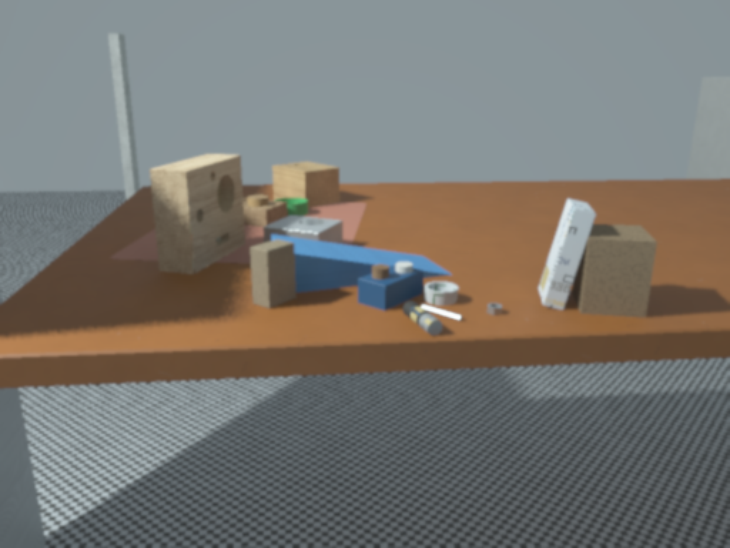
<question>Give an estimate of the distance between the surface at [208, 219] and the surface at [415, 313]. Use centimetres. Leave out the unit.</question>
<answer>28.5</answer>
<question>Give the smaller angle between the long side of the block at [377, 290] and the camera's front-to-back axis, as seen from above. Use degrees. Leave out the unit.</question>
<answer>39</answer>
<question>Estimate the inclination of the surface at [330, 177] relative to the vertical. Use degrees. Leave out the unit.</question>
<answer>1</answer>
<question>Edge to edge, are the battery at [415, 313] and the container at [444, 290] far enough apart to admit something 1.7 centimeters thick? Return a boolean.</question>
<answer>True</answer>
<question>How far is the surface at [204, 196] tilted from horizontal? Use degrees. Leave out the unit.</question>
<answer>90</answer>
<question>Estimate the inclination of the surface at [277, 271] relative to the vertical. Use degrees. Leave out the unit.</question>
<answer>0</answer>
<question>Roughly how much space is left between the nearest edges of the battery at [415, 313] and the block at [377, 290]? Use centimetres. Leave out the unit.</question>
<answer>2.1</answer>
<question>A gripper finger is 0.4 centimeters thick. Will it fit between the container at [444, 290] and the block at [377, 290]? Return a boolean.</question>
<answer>True</answer>
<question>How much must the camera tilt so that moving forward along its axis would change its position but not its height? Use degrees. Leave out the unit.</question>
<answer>18</answer>
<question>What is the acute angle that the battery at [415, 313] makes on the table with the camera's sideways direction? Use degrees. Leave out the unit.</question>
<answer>68</answer>
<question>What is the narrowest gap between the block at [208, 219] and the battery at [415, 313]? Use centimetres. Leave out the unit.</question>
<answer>25.0</answer>
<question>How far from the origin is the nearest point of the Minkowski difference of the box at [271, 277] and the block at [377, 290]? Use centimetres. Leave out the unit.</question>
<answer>6.2</answer>
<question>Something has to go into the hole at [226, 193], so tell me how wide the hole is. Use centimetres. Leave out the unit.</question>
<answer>4.4</answer>
